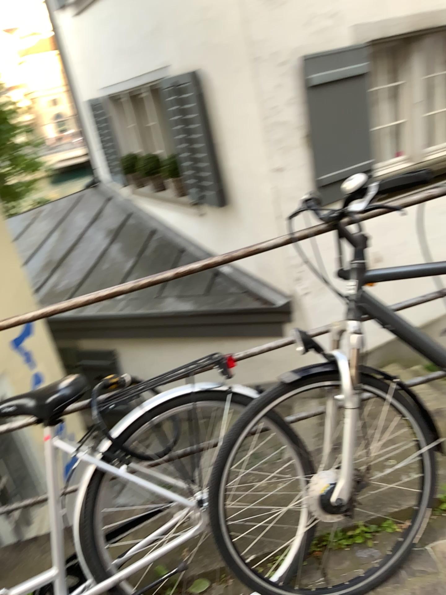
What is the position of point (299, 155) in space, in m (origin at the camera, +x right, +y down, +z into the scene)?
(0.63, -1.16, 4.12)

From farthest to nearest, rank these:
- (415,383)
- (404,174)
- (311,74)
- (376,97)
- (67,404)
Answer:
(376,97) > (311,74) > (415,383) > (67,404) > (404,174)

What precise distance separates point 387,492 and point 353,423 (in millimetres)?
519

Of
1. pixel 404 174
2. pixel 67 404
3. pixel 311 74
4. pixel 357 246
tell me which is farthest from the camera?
pixel 311 74

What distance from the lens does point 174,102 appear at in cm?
486

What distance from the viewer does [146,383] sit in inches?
56.3

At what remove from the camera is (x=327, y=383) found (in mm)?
1388

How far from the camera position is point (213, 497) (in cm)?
135

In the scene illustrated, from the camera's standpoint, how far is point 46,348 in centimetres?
385

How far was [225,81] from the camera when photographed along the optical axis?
4160 mm

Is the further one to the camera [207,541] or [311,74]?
[311,74]

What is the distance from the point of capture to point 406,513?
1640 mm

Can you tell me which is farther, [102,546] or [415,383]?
[415,383]

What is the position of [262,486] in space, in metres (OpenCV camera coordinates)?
(0.12, 0.60, 1.59)

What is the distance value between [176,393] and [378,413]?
78 cm

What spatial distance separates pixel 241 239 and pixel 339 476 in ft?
12.3

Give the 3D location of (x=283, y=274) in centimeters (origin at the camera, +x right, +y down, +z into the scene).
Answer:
(54, -20, 453)

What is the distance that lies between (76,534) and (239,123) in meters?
3.57

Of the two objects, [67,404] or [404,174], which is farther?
[67,404]

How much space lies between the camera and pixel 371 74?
4.31 metres

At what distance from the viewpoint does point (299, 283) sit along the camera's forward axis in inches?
175

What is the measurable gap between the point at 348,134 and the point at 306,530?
353 centimetres

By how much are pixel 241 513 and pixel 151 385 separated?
580 mm
